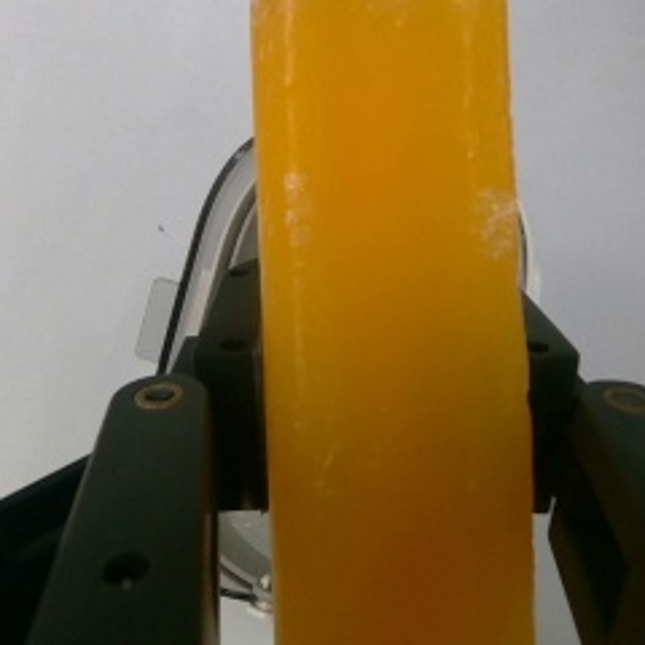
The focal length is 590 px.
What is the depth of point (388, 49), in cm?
7.5
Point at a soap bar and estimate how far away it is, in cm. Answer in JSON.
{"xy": [396, 356], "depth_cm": 7.4}
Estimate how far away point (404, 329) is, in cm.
7.4
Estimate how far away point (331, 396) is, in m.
0.074
